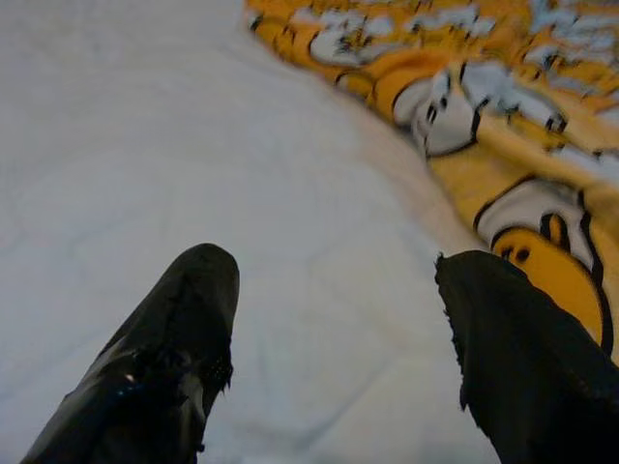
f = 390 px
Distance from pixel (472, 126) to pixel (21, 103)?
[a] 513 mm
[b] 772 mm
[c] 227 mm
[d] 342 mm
a

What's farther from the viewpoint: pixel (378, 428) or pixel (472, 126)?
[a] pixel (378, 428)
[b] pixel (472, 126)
b

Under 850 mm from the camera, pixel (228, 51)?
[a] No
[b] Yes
b

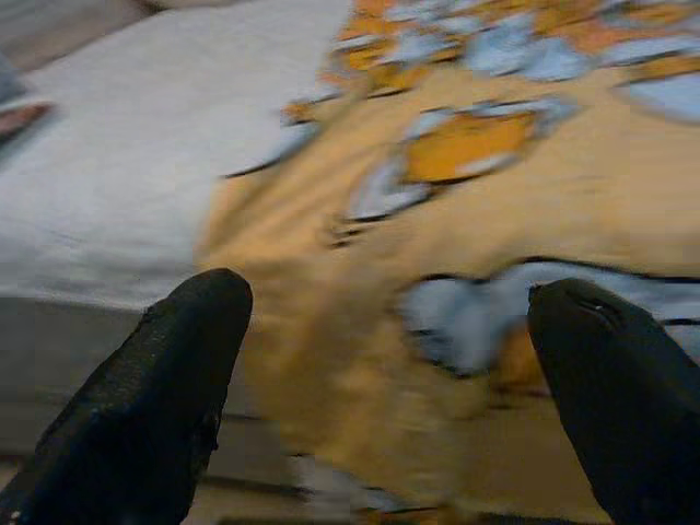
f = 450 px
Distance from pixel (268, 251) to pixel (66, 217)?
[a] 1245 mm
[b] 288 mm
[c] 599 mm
b

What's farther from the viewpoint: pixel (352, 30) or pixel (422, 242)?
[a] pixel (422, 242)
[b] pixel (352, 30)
b

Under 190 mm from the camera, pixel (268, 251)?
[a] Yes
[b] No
b

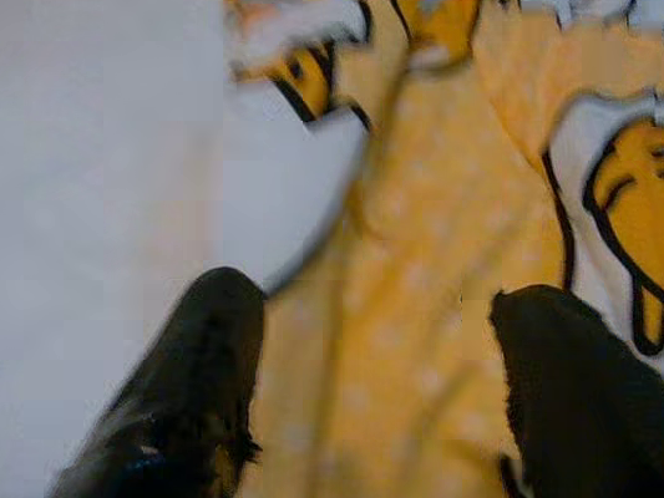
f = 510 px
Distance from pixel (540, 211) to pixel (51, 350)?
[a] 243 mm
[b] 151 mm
a

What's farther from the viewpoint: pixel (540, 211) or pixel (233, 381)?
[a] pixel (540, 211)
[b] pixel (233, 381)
a

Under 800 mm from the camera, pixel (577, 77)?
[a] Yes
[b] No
a

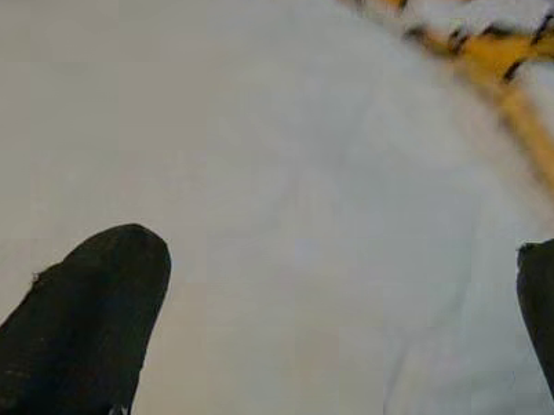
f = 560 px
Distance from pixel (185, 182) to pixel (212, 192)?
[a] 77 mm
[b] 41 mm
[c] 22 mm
c

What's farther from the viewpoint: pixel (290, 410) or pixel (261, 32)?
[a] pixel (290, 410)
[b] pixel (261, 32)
b

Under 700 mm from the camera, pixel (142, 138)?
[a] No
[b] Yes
b

